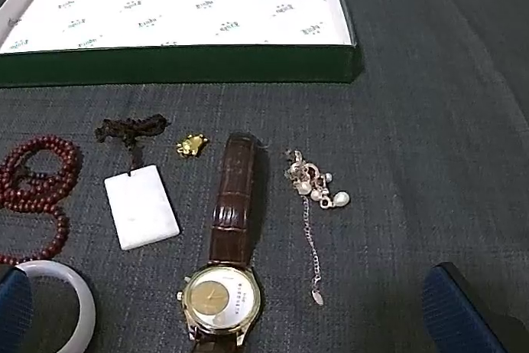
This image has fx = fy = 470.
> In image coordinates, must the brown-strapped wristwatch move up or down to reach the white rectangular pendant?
Up.
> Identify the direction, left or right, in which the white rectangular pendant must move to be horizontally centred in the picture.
Right.
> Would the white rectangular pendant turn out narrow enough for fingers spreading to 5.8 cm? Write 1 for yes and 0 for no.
1
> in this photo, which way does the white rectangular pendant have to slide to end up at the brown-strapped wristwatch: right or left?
Right.
